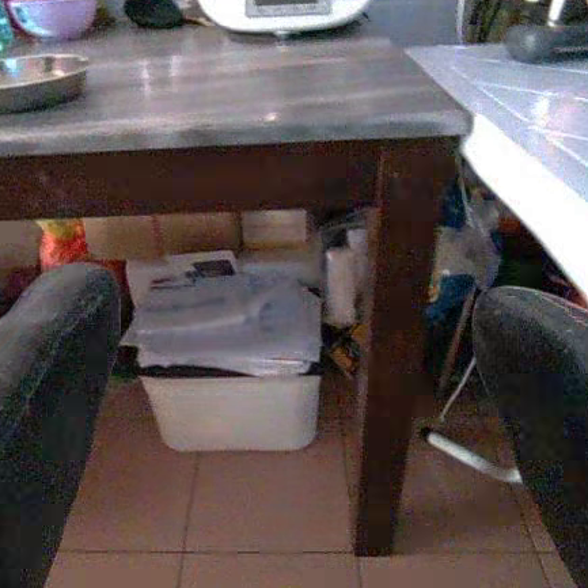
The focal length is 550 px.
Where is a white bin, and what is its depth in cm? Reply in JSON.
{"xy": [231, 409], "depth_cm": 95.3}
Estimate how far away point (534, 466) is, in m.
0.084
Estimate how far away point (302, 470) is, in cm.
96.7
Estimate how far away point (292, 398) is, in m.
0.927
